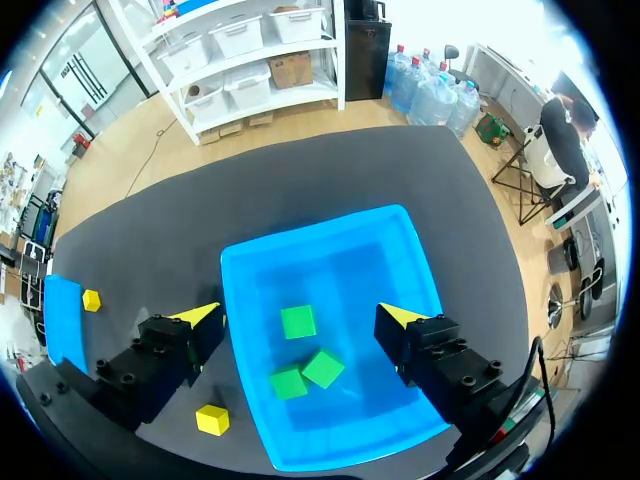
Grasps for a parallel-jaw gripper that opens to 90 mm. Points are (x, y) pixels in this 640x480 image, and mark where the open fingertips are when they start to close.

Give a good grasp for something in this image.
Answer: [[278, 323], [326, 316]]

